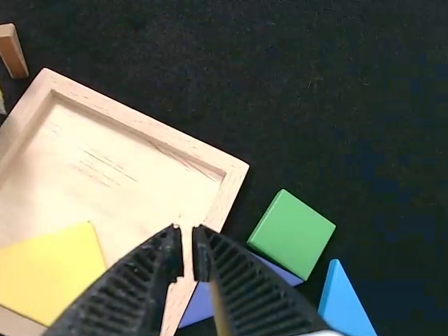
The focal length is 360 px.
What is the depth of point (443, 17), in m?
0.264
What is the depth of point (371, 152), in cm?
22.3
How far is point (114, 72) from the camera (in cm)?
20.7
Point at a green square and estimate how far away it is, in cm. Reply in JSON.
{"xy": [291, 233], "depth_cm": 19.1}
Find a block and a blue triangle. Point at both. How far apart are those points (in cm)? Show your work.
Block: at (11, 50), depth ≈ 17.7 cm
Blue triangle: at (346, 305), depth ≈ 18.6 cm
Difference in the image plane ≈ 20.8 cm
Depth difference = 18.6 - 17.7 = 0.9 cm
Distance = sqrt(difference in the image plane^2 + depth difference^2) = sqrt(20.8^2 + 0.9^2) = 20.8 cm
